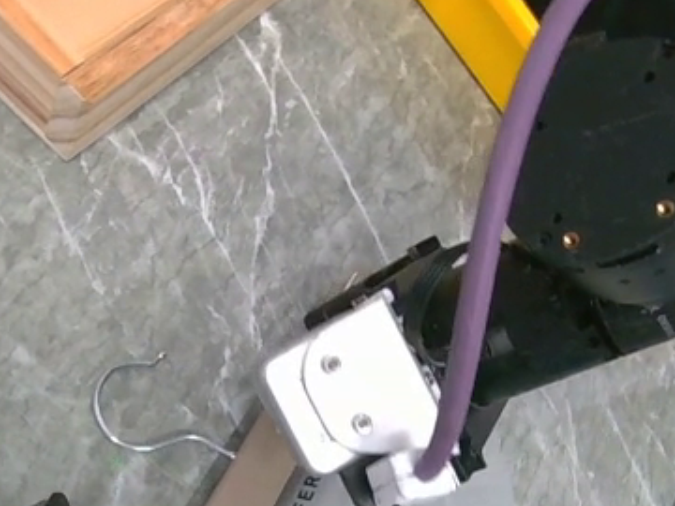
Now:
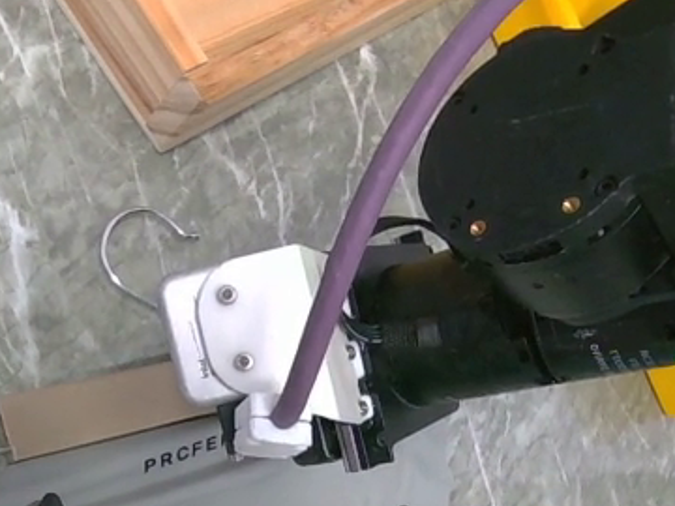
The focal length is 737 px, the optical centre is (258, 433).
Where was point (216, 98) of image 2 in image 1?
[99, 95]
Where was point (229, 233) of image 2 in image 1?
[151, 225]
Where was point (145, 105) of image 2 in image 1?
[39, 117]
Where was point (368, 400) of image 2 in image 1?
moved
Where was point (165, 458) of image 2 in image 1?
moved
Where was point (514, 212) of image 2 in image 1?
moved
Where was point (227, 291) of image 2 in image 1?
moved
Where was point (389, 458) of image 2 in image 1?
moved
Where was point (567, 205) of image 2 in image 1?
moved
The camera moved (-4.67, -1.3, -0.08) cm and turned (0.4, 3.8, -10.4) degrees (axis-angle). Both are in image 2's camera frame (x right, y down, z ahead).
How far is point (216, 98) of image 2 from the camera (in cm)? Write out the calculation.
Same point in image 1: (99, 95)
Lens distortion: small
With the camera's turn undone = (99, 95) rotated by (-0.4, -3.8, 10.4) degrees = (112, 69)
Disparity in x = 112 - 216 = -104 px
Pixels from centre = 112 - 258 = -146 px
Depth = (focal length * move right - pixels from centre * move ahead) / disparity = (737 * (-4.67) - (-146) * (-0.08)) / (-104) = (-3441.79 - 11.68) / (-104) = -3453.47 / (-104) = 33.2 cm
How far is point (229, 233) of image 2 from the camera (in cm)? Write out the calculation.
Same point in image 1: (151, 225)
Lens distortion: small
With the camera's turn undone = (151, 225) rotated by (-0.4, -3.8, 10.4) degrees = (140, 208)
Disparity in x = 140 - 229 = -89 px
Pixels from centre = 140 - 258 = -118 px
Depth = (focal length * move right - pixels from centre * move ahead) / disparity = (737 * (-4.67) - (-118) * (-0.08)) / (-89) = (-3441.79 - 9.44) / (-89) = -3451.23 / (-89) = 38.8 cm
